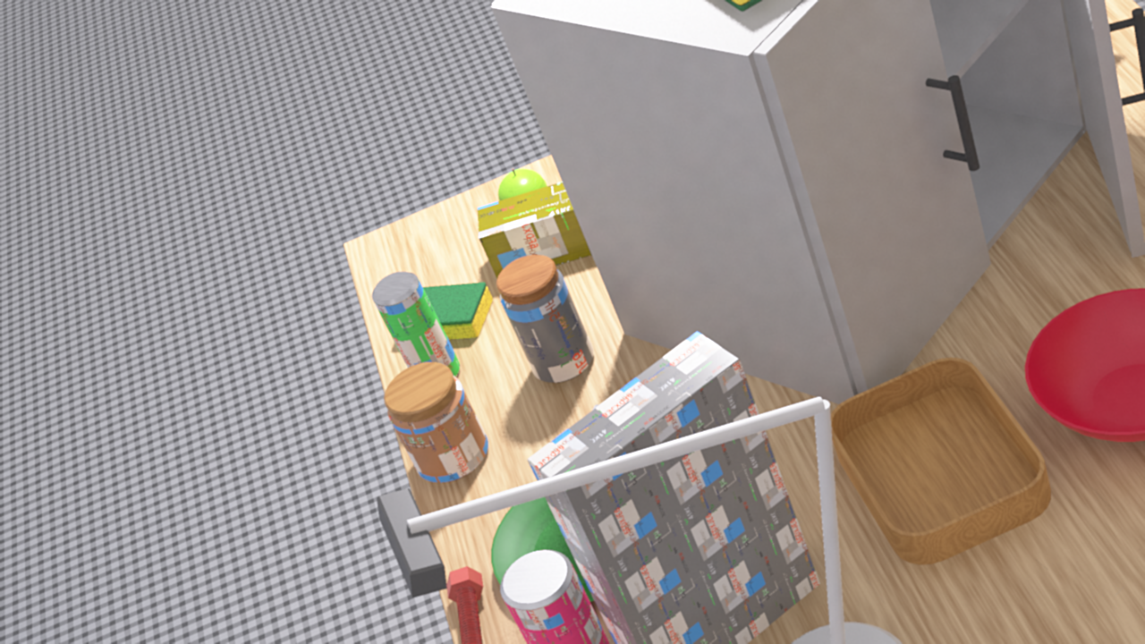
- Estimate the distance from the camera to the can @ column 412, row 321. (in feet)
- It's about 6.5 feet away.
- Would the bolt @ column 466, row 601 be more than 4 feet from the camera in this shot? Return a boolean.
- True
- Depth reading at the jar @ column 436, row 422, in feet?
- Roughly 6.2 feet from the viewpoint.
- How far would I have to move to get from the can @ column 412, row 321 to the tray @ column 939, row 461 in a straight line, in feet?
- 1.9 feet
- How far is the tray @ column 939, row 461 from me, looking through this camera, in feet?
- That's 5.7 feet.
